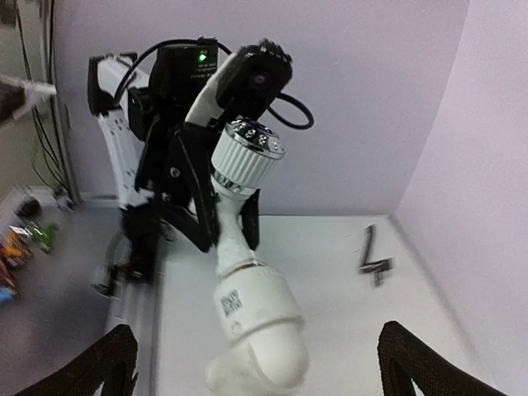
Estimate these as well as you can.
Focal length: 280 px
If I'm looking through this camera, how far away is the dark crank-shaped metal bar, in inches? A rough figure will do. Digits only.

26

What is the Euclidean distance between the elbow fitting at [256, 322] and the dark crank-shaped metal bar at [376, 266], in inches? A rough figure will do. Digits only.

25

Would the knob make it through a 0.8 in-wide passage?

No

